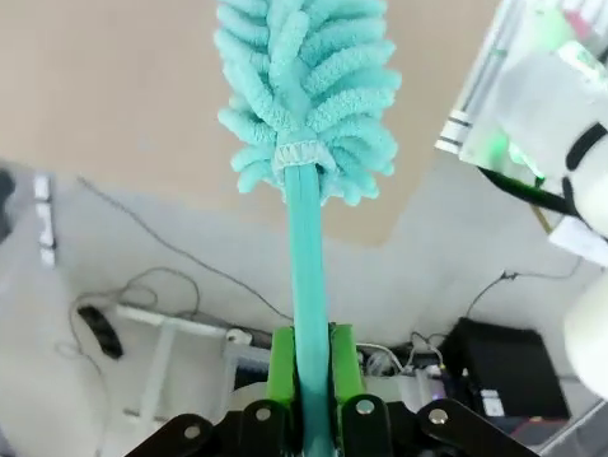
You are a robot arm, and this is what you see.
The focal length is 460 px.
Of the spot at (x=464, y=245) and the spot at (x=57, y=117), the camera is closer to the spot at (x=57, y=117).
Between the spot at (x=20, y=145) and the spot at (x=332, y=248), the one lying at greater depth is the spot at (x=332, y=248).
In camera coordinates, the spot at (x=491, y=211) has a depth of 1.55 m.
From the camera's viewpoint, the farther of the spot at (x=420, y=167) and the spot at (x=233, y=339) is the spot at (x=233, y=339).
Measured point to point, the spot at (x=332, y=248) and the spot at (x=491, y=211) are 0.59 m apart.
